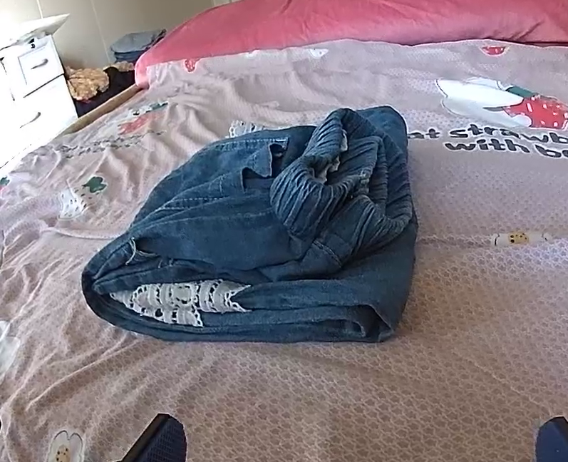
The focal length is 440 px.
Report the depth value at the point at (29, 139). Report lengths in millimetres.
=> 1498 millimetres
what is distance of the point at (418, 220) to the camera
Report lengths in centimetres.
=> 27.3 centimetres
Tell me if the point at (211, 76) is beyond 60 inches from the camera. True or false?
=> false
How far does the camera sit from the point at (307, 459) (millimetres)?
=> 153 millimetres
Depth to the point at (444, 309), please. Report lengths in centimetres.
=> 19.9 centimetres
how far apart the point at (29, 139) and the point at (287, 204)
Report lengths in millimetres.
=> 1682 millimetres
